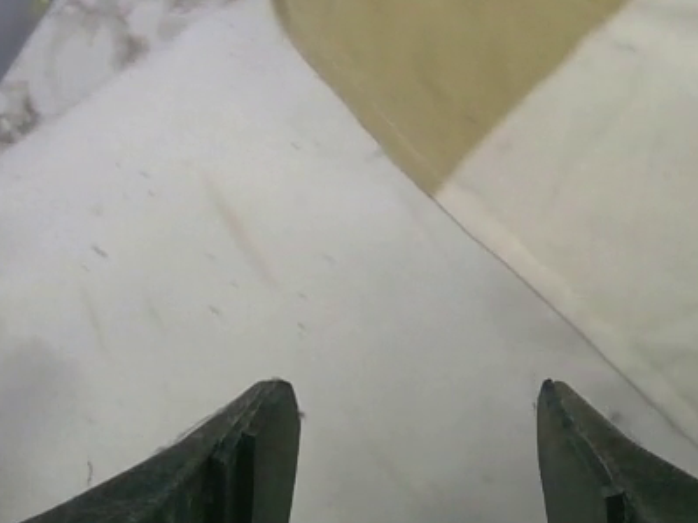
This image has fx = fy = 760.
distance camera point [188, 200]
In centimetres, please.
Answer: Maybe 26 cm.
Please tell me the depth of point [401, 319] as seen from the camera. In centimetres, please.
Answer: Estimated at 21 cm.
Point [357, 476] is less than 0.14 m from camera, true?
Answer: no
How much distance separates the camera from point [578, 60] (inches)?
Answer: 8 in or so.
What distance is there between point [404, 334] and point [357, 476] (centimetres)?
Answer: My estimate is 4 cm.
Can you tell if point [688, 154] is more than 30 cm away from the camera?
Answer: no
